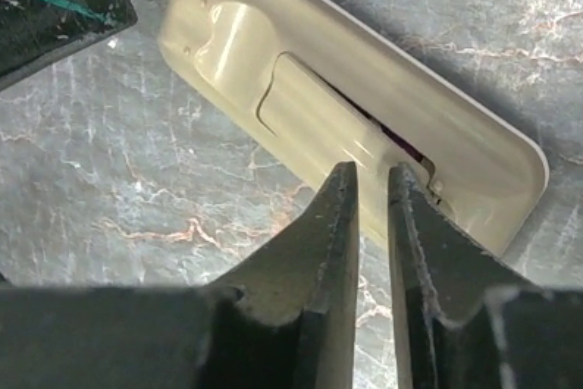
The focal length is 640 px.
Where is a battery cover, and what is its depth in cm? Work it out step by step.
Position in the image: (319, 109)
Edges: (293, 174), (387, 39)
Size in pixels = sqrt((387 - 293)^2 + (174 - 39)^2) = 165 px
True size ≈ 4.8 cm
Depth = focal length * true size / size in pixels = 640 * 4.8 / 165 = 18.6 cm
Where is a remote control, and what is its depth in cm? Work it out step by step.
Position in the image: (231, 35)
Edges: (294, 173), (387, 39)
Size in pixels = sqrt((387 - 294)^2 + (173 - 39)^2) = 163 px
True size ≈ 4.7 cm
Depth = focal length * true size / size in pixels = 640 * 4.7 / 163 = 18.5 cm
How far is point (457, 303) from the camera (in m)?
0.073
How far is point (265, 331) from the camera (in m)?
0.044
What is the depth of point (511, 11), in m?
0.163
